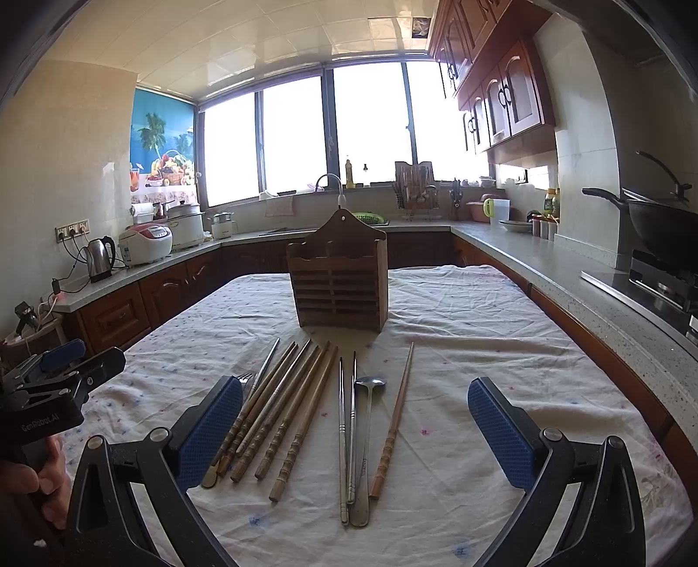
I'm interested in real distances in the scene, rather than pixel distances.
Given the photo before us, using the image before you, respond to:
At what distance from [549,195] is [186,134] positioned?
286.2cm

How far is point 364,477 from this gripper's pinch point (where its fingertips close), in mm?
111

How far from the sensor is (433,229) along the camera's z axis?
1375 mm

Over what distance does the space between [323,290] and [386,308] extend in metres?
0.107

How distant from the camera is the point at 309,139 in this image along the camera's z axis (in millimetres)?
1971

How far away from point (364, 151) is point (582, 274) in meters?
1.953

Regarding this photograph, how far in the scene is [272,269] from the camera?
159.1cm

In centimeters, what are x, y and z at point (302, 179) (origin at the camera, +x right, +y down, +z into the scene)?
(-44.6, -102.4, 209.6)

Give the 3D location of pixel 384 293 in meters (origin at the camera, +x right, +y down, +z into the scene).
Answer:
(0.047, -0.010, 0.421)

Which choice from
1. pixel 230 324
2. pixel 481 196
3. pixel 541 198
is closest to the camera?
pixel 230 324

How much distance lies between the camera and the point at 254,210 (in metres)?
2.033

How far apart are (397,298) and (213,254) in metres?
1.428

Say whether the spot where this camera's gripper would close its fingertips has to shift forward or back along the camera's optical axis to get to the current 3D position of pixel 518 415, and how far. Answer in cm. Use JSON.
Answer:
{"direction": "back", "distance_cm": 5.7}

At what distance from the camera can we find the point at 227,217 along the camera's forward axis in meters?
1.806

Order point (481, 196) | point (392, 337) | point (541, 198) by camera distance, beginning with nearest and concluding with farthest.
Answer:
point (392, 337) → point (541, 198) → point (481, 196)

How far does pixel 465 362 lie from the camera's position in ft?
1.018

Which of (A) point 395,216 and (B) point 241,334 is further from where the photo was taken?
(A) point 395,216

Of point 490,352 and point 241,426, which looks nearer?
point 241,426

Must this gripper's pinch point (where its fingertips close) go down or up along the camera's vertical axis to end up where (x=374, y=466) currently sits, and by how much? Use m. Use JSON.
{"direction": "down", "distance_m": 0.097}

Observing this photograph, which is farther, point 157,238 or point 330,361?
point 157,238

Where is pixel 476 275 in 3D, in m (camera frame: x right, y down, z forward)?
(0.310, -0.060, 0.633)

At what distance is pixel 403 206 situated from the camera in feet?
5.552

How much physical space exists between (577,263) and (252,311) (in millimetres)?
801

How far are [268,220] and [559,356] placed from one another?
2131 mm

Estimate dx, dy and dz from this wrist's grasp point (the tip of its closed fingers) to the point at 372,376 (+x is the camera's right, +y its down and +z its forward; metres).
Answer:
(0.020, 0.053, 0.173)

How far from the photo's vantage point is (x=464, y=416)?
0.736 ft

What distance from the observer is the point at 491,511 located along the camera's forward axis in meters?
0.125
